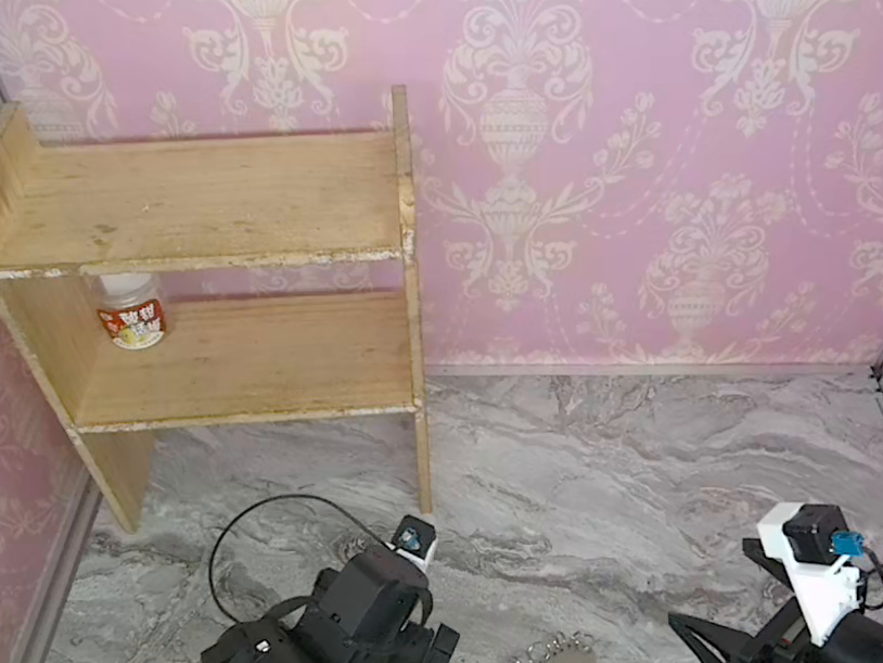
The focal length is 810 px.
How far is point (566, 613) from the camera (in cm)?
97.2
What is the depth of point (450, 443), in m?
1.151
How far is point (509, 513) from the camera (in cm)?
107.0
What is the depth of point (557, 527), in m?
1.054
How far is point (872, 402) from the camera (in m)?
1.207
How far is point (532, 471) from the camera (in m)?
1.118
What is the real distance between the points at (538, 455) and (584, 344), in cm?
21.5
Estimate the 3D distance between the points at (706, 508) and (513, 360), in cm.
38.0
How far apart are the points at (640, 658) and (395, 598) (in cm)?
44.8
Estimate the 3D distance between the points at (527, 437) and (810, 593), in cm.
64.7
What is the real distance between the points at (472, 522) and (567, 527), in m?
0.125
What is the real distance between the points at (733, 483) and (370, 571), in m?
0.682
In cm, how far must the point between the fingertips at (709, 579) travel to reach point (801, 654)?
10.7
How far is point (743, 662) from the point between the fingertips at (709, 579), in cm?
10.9
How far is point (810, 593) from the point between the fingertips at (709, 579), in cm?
11.4
